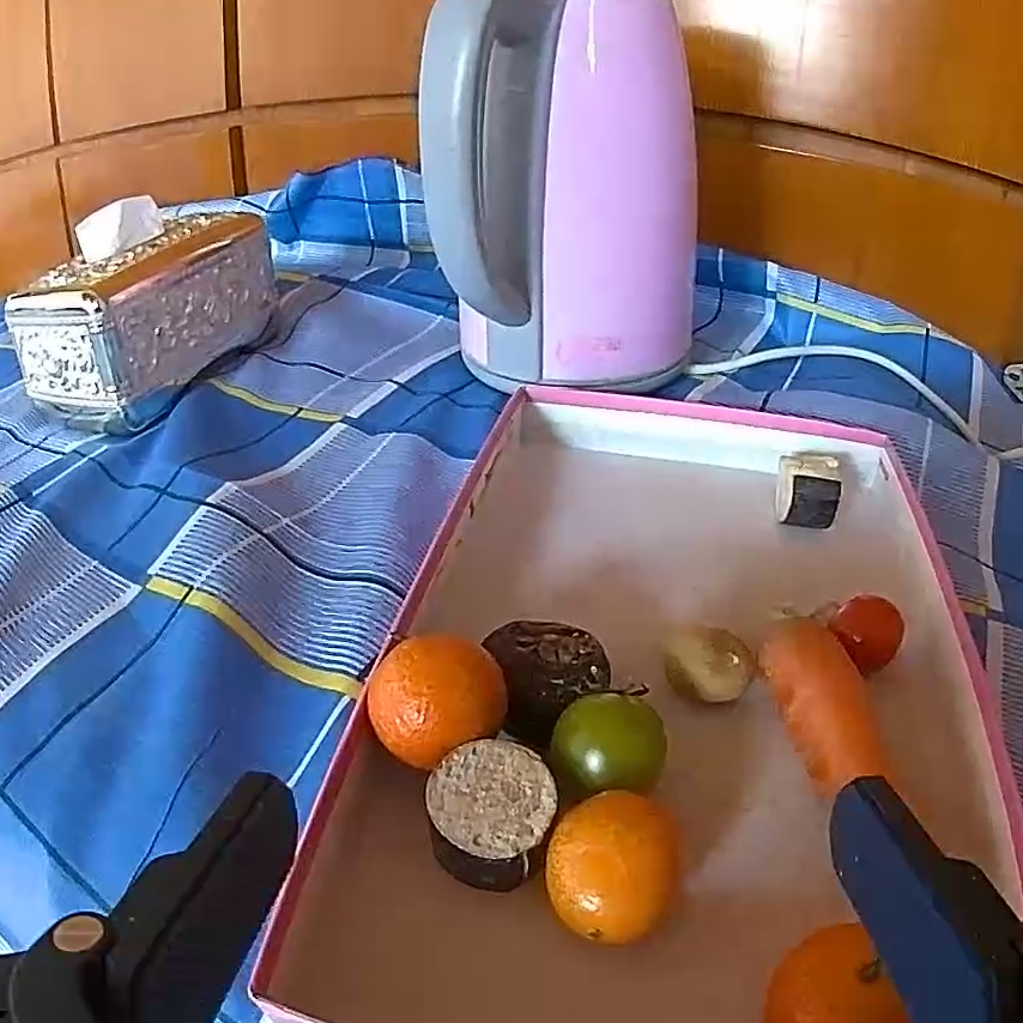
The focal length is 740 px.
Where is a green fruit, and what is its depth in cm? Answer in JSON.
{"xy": [611, 742], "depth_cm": 19.3}
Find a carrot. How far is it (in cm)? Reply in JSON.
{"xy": [817, 688], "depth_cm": 21.4}
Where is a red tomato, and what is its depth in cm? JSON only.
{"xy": [870, 628], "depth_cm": 24.0}
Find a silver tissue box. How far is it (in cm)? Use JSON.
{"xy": [112, 336], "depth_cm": 35.2}
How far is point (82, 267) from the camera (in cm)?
36.8
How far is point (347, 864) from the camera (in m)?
0.178
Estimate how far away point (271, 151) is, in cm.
63.0
